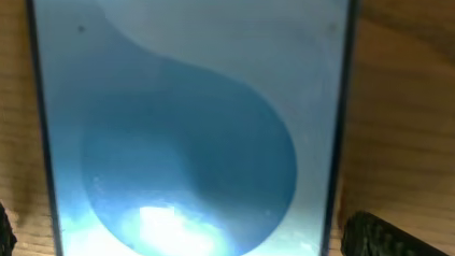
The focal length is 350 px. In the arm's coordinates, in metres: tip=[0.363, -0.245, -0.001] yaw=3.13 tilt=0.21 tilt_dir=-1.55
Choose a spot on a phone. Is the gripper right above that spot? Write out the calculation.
Phone: at (192, 6)
Spot straight below the gripper: (173, 232)
Offset right in the picture ≈ 0.003 m
Offset up in the picture ≈ 0.059 m
Picture right, in the arm's axes = (cos(yaw), sin(yaw)) = (cos(3.13), sin(3.13)) = (-1.000, 0.012)
Picture up, in the arm's axes = (-sin(yaw), cos(yaw)) = (-0.012, -1.000)
Move = offset right · picture right + offset up · picture up = 0.003 · (-1.000, 0.012) + 0.059 · (-0.012, -1.000) = (-0.004, -0.059) m
New position = tip + move = (0.363, -0.245) + (-0.004, -0.059) = (0.359, -0.304) m
Distance to move = √((-0.004)² + (-0.059)²) = 0.059 m
Lined up (within 0.02 m)? 0.059 ≥ 0.02, so no
